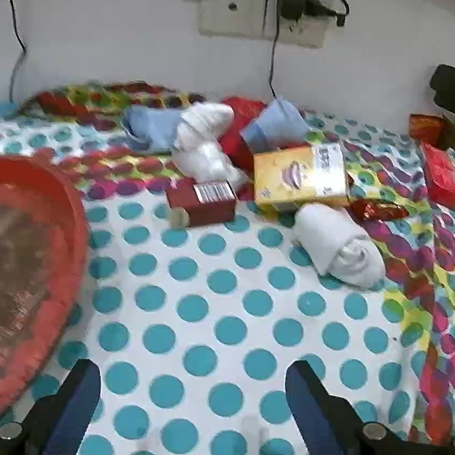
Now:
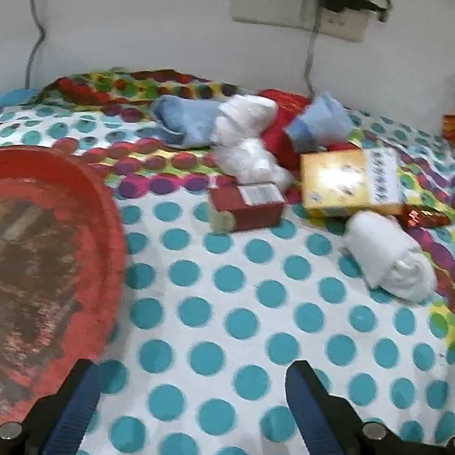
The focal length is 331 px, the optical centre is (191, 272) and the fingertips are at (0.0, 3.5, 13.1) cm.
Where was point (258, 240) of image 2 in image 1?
[212, 234]
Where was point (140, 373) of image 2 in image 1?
[99, 351]
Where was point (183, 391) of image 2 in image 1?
[136, 367]
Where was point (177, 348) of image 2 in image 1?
[133, 330]
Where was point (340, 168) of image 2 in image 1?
[288, 164]
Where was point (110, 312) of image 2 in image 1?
[74, 299]
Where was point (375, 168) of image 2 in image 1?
[321, 163]
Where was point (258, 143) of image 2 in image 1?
[215, 146]
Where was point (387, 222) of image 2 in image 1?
[335, 213]
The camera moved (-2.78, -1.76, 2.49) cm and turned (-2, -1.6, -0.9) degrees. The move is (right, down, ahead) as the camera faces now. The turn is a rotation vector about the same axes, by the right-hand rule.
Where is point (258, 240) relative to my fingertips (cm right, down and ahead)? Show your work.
Same point in image 1: (212, 234)
Lens distortion: small
Corrected for the turn = (212, 234) rotated by (2, 1.6, 0.9) degrees = (222, 223)
Shift in x = 222 - 258 = -36 px
Pixels from centre = 222 - 191 = 31 px
Depth = (focal length · move right - pixels from centre · move ahead) / shift = (331 · (-2.78) - 31 · 2.49) / (-36) = (-920.18 - 77.19) / (-36) = -997.37 / (-36) = 27.7 cm
Right of the camera = (x - centre x) · depth / focal length = (258 - 191) · 27.7 / 331 = 5.6 cm
Down from the camera = (y - centre y) · depth / focal length = (240 - 272) · 27.7 / 331 = -2.7 cm
Offset = (right, down, depth) - fingertips = (5.6, -2.7, 27.7) - (0.0, 3.5, 13.1) = (5.6, -6.2, 14.6) cm
Between the fingers? no
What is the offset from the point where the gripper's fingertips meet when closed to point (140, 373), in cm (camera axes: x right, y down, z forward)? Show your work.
Same point in image 1: (99, 351)
Lens distortion: small
Corrected for the turn = (99, 351) rotated by (2, 1.6, 0.9) degrees = (108, 337)
Shift in y = 337 - 373 = -36 px
Pixels from centre = 337 - 272 = 65 px
Depth = (focal length · move down - pixels from centre · move ahead) / shift = (331 · (-1.76) - 65 · 2.49) / (-36) = (-582.56 - 161.85) / (-36) = -744.41 / (-36) = 20.7 cm
Right of the camera ≈ -3.3 cm
Down from the camera ≈ 6.6 cm
Offset = (right, down, depth) - fingertips = (-3.3, 6.6, 20.7) - (0.0, 3.5, 13.1) = (-3.3, 3.1, 7.6) cm
Between the fingers? no
